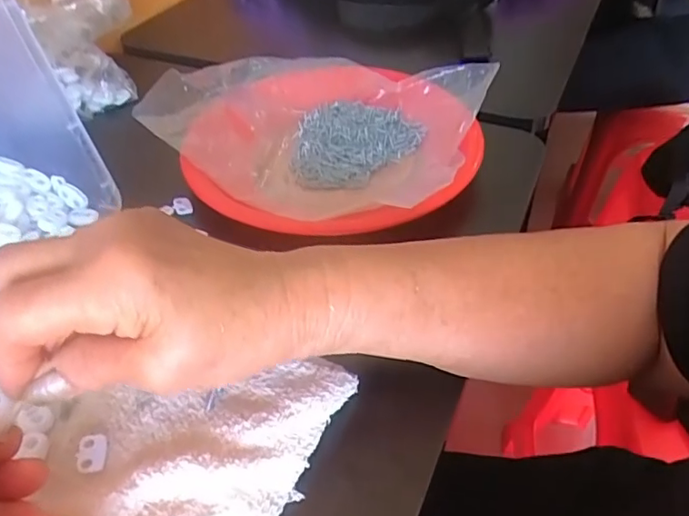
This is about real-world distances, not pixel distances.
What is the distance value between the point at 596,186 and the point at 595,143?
0.103m

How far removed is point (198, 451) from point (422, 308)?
121 millimetres

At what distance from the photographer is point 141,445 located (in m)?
0.273

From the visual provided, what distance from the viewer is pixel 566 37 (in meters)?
0.909

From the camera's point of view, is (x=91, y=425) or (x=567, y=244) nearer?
(x=91, y=425)

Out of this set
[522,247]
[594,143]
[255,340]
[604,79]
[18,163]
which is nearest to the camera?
[255,340]

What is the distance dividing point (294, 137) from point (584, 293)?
281 millimetres

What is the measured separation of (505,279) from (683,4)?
107.2 centimetres

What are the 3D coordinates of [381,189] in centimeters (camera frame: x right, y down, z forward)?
(2.8, -5.2, 43.2)

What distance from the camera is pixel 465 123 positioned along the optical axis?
17.86 inches

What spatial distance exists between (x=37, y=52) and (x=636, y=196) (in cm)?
99.7

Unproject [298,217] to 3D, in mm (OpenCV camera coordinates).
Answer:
(-33, -29, 414)

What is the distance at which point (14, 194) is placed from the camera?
15.17 inches

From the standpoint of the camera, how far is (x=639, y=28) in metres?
1.078

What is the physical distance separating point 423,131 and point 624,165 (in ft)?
3.022

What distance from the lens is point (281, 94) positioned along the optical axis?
514 millimetres

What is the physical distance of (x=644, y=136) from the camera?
1.166m

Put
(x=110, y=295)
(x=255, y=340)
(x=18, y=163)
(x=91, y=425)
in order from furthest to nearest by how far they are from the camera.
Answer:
(x=18, y=163), (x=91, y=425), (x=255, y=340), (x=110, y=295)

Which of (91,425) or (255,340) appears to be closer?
(255,340)

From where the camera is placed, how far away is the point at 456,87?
49.3 centimetres

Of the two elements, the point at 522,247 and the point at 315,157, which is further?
the point at 315,157

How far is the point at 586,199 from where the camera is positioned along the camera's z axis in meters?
1.282

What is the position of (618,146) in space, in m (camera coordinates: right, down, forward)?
(0.568, -0.231, 1.183)
